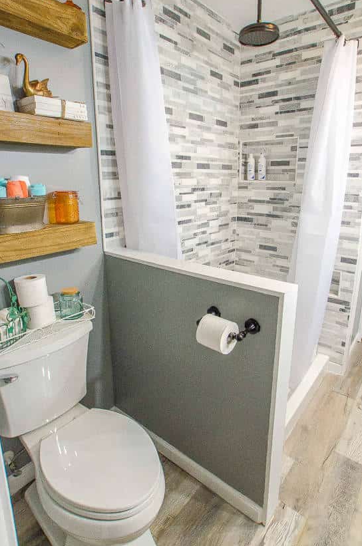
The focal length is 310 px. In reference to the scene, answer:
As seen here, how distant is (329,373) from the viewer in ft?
7.42

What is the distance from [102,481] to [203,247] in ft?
5.00

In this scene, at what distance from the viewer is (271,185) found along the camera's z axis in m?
2.27

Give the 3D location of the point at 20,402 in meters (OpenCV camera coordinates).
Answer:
(-0.58, 0.47, 1.20)

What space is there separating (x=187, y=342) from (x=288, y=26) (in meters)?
2.11

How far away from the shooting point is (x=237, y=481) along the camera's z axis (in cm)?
139

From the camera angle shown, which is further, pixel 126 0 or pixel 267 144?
pixel 267 144

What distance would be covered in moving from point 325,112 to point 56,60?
4.54ft

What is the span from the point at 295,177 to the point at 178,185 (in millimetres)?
846

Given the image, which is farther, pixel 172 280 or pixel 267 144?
pixel 267 144

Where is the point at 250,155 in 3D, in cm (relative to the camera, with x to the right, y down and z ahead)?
(52, -88, 229)

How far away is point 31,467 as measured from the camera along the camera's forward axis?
153 cm

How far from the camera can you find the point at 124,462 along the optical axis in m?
1.13

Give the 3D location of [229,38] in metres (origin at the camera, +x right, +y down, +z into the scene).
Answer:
(0.33, -1.62, 2.05)

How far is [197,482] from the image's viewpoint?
1533mm

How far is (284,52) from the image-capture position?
2.01 m

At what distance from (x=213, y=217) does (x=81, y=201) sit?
3.56 ft

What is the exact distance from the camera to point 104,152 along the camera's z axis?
150 centimetres

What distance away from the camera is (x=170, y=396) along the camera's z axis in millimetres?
1547

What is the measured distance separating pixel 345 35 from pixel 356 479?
2.39m

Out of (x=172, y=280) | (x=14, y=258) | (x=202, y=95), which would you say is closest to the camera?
(x=14, y=258)

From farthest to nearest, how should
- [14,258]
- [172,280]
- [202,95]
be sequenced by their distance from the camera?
[202,95], [172,280], [14,258]

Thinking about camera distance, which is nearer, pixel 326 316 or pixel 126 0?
pixel 126 0
